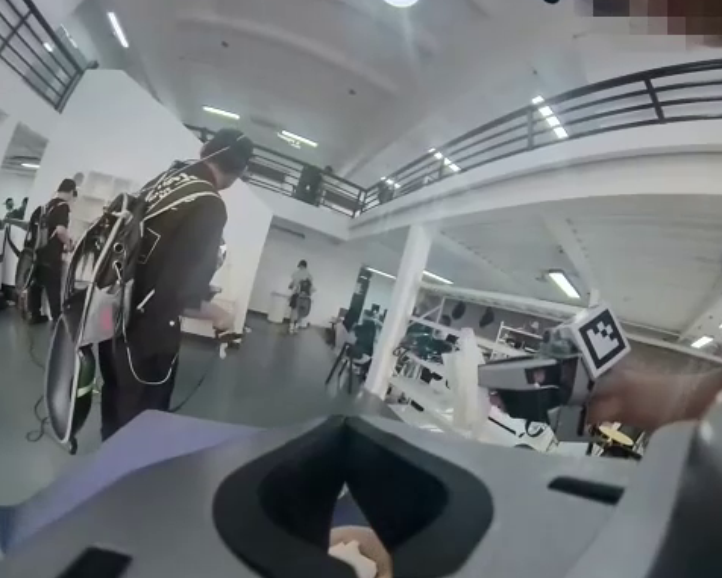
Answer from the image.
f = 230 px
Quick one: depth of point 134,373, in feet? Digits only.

1.8

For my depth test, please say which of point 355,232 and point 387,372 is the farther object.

point 355,232

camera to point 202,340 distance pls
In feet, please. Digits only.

8.9

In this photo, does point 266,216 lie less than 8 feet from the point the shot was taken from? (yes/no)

No

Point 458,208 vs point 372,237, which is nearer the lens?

point 458,208

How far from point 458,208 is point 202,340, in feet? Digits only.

12.1

